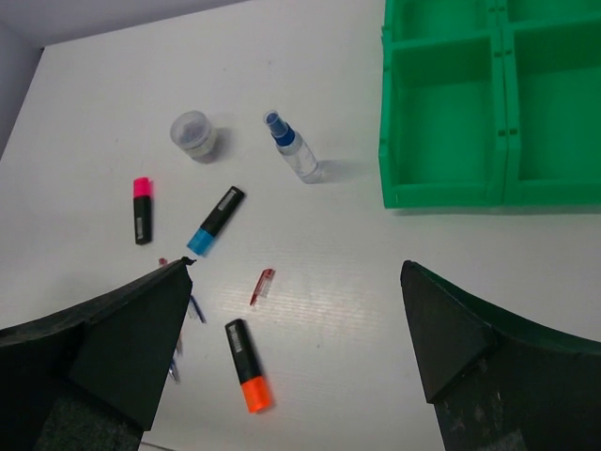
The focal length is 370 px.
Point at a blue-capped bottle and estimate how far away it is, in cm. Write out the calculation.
Pixel: (291, 145)
Opposite edges: (280, 154), (302, 140)
Span in the image = sqrt((302 - 280)**2 + (154 - 140)**2) = 26 px
Physical span ~ 2.9 cm
Depth = focal length * physical span / span in the image = 370 * 2.9 / 26 = 41.3 cm
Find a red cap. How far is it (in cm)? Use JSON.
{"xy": [143, 187], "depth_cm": 55.8}
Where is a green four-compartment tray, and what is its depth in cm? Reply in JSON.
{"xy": [491, 89], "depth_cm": 36.3}
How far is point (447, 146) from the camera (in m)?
0.437
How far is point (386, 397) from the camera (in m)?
0.377
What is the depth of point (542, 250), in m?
0.374
